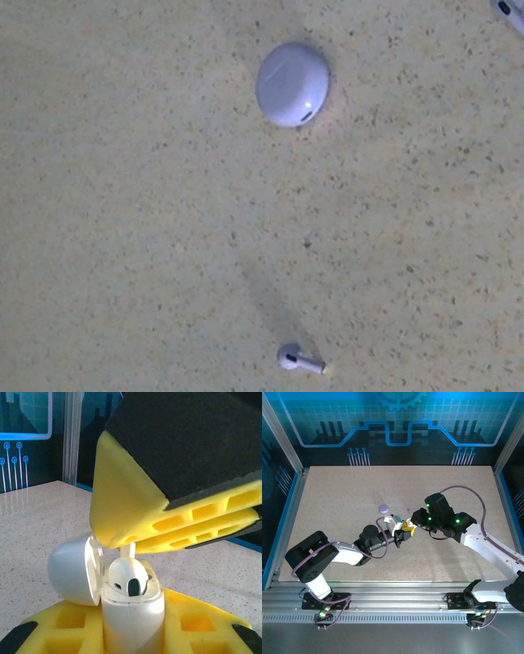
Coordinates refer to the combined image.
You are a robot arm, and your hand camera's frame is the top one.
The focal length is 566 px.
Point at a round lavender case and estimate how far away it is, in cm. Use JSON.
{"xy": [293, 84], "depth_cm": 32.9}
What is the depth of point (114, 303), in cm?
47.0
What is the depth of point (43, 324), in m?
0.543
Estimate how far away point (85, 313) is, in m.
0.498
